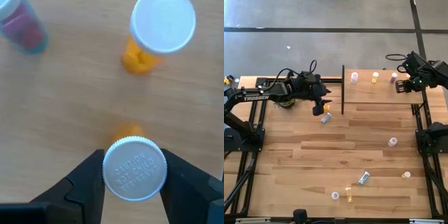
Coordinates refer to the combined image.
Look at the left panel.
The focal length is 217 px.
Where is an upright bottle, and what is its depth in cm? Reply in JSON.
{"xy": [135, 169], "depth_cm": 8.9}
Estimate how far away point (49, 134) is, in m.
0.146
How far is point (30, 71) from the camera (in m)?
0.144
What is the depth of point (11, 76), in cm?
14.3
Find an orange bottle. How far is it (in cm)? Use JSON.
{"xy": [152, 36], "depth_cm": 8.6}
